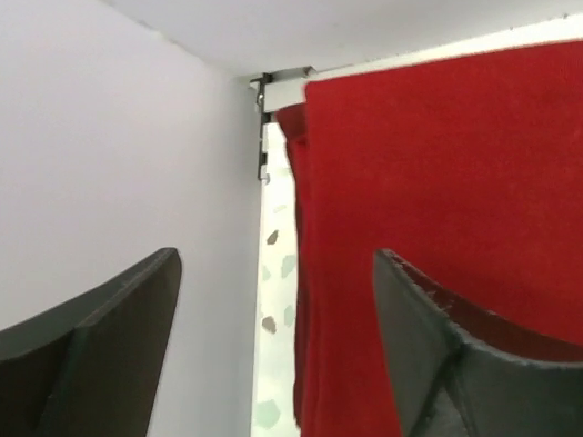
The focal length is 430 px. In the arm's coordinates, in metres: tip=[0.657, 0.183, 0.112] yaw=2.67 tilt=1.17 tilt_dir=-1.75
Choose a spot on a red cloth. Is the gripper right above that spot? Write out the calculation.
Red cloth: pixel (493, 166)
Going straight down, the gripper lands at: (365, 266)
Offset right in the picture ~ 0.060 m
Offset up in the picture ~ 0.043 m
Picture right, in the arm's axes = (cos(yaw), sin(yaw)) = (cos(2.67), sin(2.67)) = (-0.891, 0.454)
Picture up, in the arm's axes = (-sin(yaw), cos(yaw)) = (-0.454, -0.891)
Move = offset right * picture right + offset up * picture up = 0.060 * (-0.891, 0.454) + 0.043 * (-0.454, -0.891) = (-0.073, -0.011) m
Target = tip + move = (0.657, 0.183) + (-0.073, -0.011) = (0.584, 0.172) m
Distance to move = sqrt((-0.073)**2 + (-0.011)**2) = 0.074 m
Lined up (within 0.02 m)? 0.074 >= 0.02, so no
